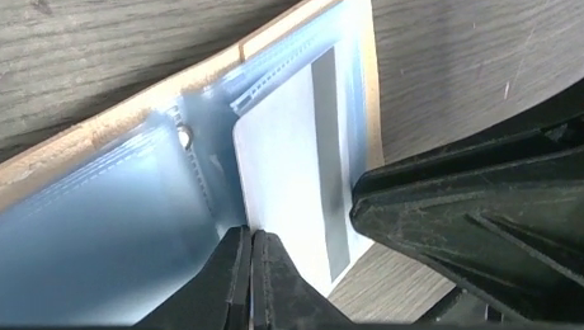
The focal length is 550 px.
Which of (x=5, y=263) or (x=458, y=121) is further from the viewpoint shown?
(x=458, y=121)

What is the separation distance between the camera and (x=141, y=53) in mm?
129

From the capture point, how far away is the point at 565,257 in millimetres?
174

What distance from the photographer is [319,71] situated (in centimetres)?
16.2

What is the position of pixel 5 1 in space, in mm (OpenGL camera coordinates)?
(-56, 32, -105)

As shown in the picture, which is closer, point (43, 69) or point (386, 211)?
point (43, 69)

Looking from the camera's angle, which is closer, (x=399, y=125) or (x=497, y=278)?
(x=497, y=278)

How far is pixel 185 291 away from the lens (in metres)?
0.10

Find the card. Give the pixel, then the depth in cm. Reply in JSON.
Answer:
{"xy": [286, 175], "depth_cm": 16.0}

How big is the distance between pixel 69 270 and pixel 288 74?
77 millimetres

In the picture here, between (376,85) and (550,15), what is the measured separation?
169mm

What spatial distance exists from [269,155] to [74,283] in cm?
6.0

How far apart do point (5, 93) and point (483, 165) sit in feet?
0.47

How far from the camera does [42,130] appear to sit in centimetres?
11.6

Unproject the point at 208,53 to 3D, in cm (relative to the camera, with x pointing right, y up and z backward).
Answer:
(-2.2, 2.9, -14.4)

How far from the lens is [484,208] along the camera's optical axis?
16.9 cm

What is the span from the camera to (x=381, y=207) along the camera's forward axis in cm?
17.6

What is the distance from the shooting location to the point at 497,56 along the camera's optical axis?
0.27m
